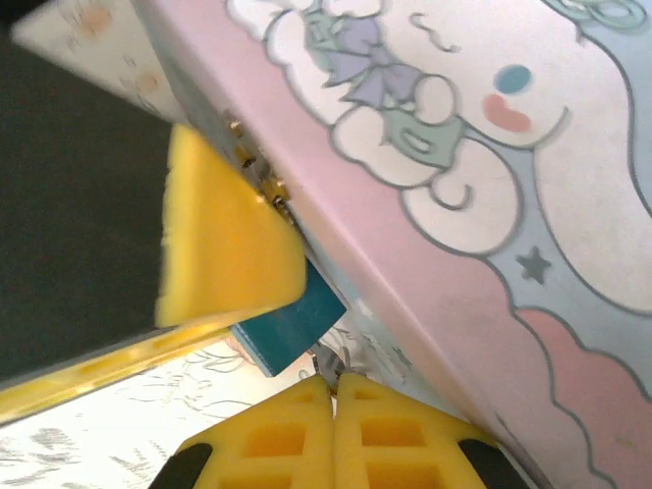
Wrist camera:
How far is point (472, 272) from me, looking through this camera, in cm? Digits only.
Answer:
6.4
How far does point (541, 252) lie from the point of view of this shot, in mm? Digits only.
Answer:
66
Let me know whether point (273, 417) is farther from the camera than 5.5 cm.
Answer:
Yep
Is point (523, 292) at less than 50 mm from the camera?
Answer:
Nope
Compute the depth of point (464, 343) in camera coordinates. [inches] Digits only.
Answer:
2.5
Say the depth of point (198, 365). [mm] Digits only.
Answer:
136
